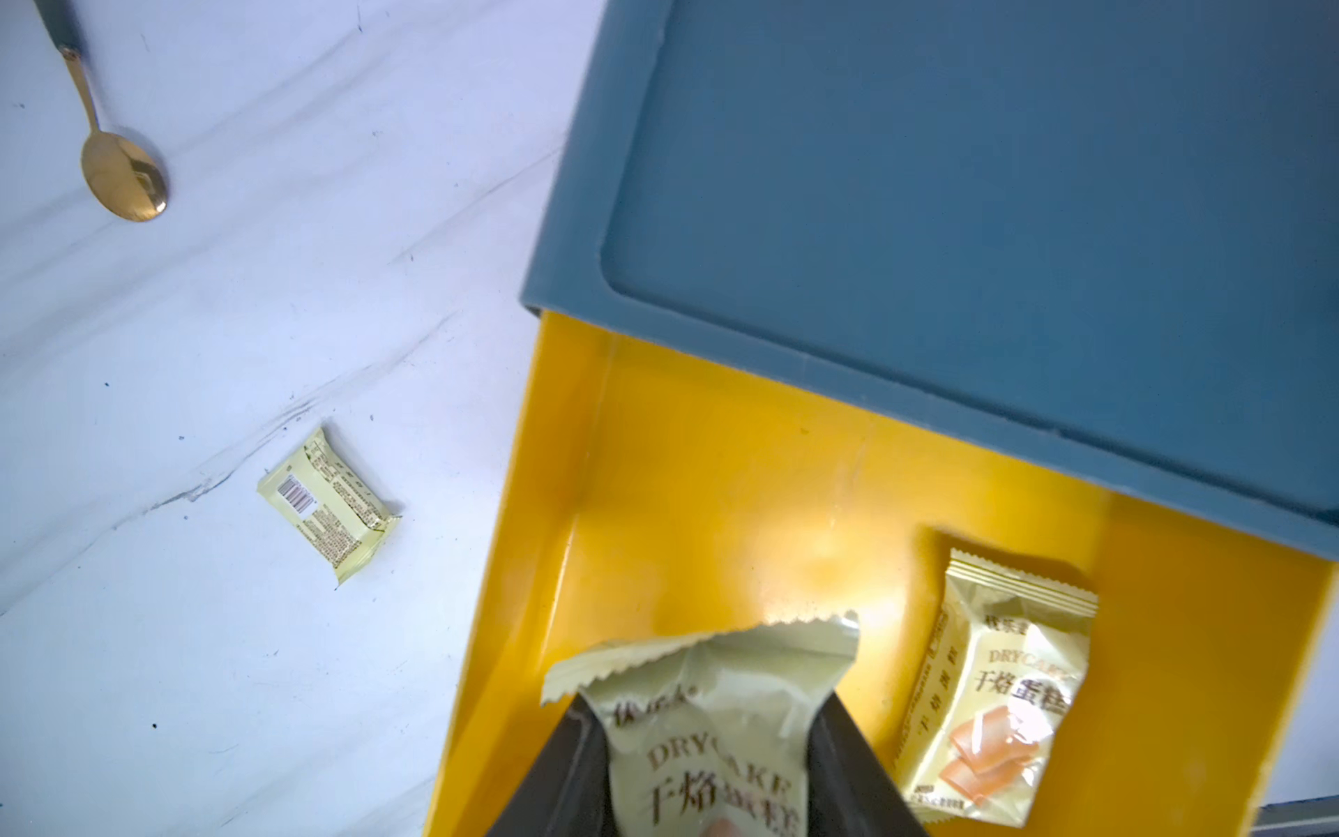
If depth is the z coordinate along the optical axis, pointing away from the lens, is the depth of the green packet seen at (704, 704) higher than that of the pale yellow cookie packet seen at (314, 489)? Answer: no
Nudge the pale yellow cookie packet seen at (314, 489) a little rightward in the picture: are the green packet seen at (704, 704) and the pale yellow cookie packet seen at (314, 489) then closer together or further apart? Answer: closer together
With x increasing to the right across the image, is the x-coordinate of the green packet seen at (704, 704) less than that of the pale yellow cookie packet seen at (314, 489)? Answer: no
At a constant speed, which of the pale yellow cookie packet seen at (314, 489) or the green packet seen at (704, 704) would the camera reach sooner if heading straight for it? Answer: the green packet
